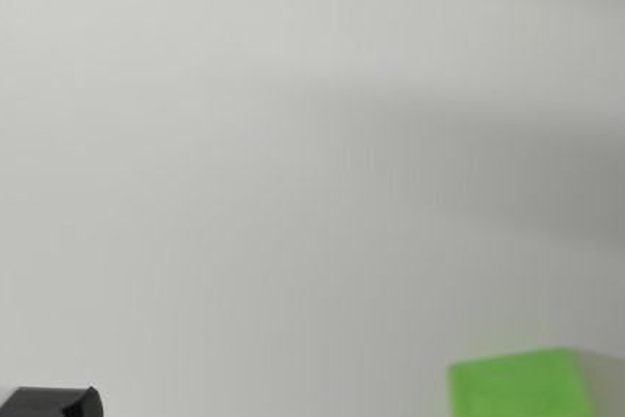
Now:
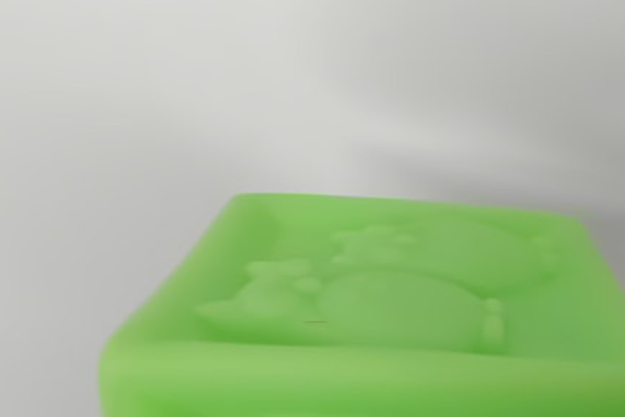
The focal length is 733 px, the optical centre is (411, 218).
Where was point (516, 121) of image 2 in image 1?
[553, 329]
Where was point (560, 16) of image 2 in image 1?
[563, 274]
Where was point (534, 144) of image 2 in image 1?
[565, 339]
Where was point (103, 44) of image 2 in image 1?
[326, 338]
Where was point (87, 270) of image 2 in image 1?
out of view
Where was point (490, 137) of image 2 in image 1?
[540, 340]
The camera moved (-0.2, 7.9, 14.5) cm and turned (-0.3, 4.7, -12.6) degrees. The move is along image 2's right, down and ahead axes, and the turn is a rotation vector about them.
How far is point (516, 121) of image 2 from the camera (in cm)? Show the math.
Match in image 1: (553, 329)
Lens distortion: small
Without the rotation = (553, 329) rotated by (0.3, -4.7, 12.6) degrees = (465, 345)
Shift in y = 345 − 121 = 224 px
Pixels from centre = 345 − 218 = 127 px
Depth = (focal length × move down − pixels from centre × move ahead) / shift = (733 × 7.9 − 127 × 14.5) / 224 = (5790.7 − 1841.5) / 224 = 3949.2 / 224 = 17.6 cm
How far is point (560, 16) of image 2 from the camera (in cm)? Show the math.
Match in image 1: (563, 274)
Lens distortion: small
Without the rotation = (563, 274) rotated by (0.3, -4.7, 12.6) degrees = (486, 294)
Shift in y = 294 − 16 = 278 px
Pixels from centre = 294 − 218 = 76 px
Depth = (focal length × move down − pixels from centre × move ahead) / shift = (733 × 7.9 − 76 × 14.5) / 278 = (5790.7 − 1102) / 278 = 4688.7 / 278 = 16.9 cm
